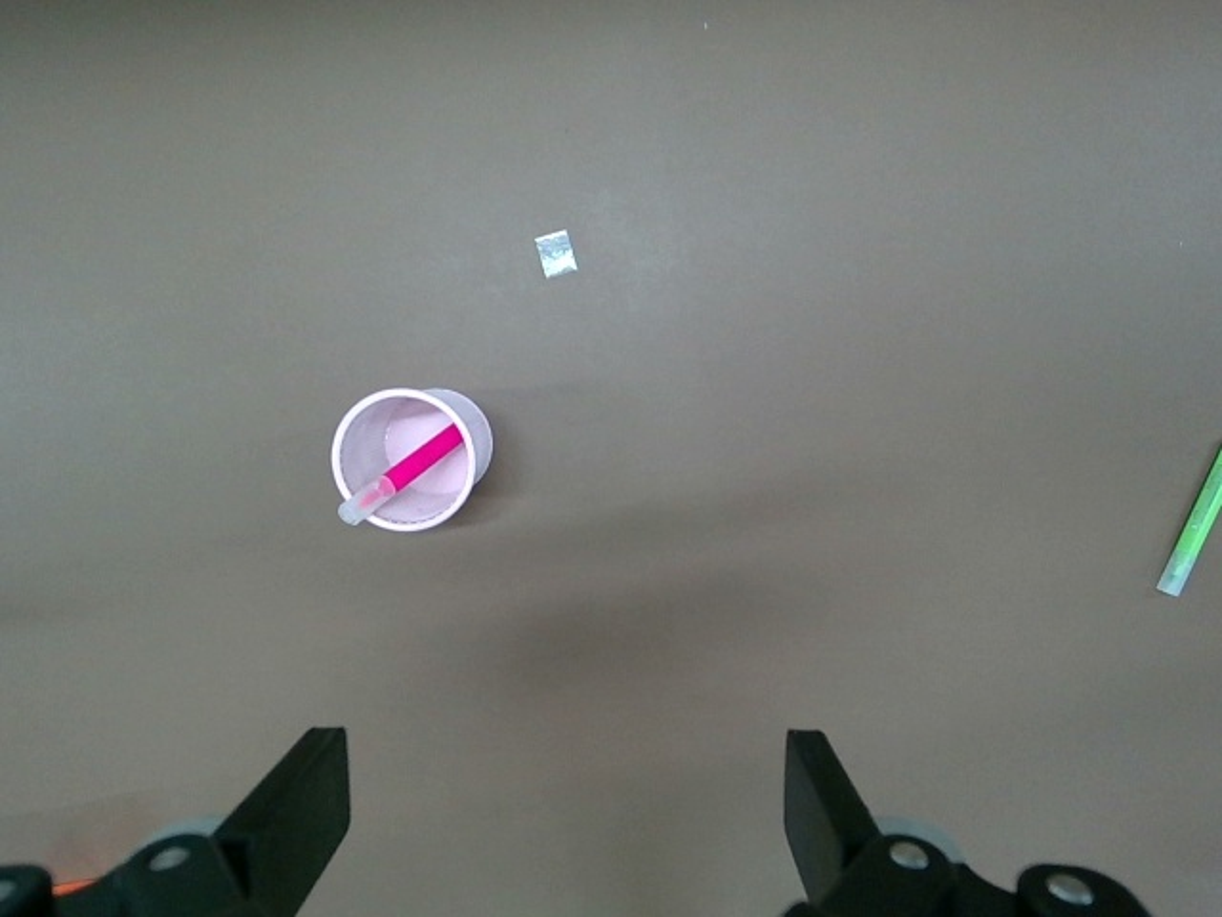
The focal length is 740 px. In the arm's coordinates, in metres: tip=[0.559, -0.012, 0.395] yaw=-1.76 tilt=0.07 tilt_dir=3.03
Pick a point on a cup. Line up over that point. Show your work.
Cup: at (375, 421)
Going straight down, the gripper lands at: (600, 464)
Error right in the picture: about -0.151 m
Error up in the picture: about 0.041 m
Picture right, in the arm's axes = (cos(yaw), sin(yaw)) = (cos(-1.76), sin(-1.76)) = (-0.188, -0.982)
Picture up, in the arm's axes = (-sin(yaw), cos(yaw)) = (0.982, -0.188)
Move = error right * picture right + error up * picture up = -0.151 * (-0.188, -0.982) + 0.041 * (0.982, -0.188) = (0.069, 0.141) m
Target = tip + move = (0.559, -0.012) + (0.069, 0.141) = (0.628, 0.129) m
Length of the move = sqrt(0.069^2 + 0.141^2) = 0.157 m
Lined up before moving (within 0.02 m)? 0.157 >= 0.02, so no
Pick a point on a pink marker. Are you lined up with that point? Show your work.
Pink marker: at (367, 501)
Going straight down, the gripper lands at: (600, 464)
Error right in the picture: about -0.143 m
Error up in the picture: about -0.004 m
Picture right, in the arm's axes = (cos(yaw), sin(yaw)) = (cos(-1.76), sin(-1.76)) = (-0.188, -0.982)
Picture up, in the arm's axes = (-sin(yaw), cos(yaw)) = (0.982, -0.188)
Move = error right * picture right + error up * picture up = -0.143 * (-0.188, -0.982) + (-0.004) * (0.982, -0.188) = (0.023, 0.141) m
Target = tip + move = (0.559, -0.012) + (0.023, 0.141) = (0.582, 0.129) m
Length of the move = sqrt(0.023^2 + 0.141^2) = 0.143 m
Lined up (within 0.02 m)? 0.143 >= 0.02, so no
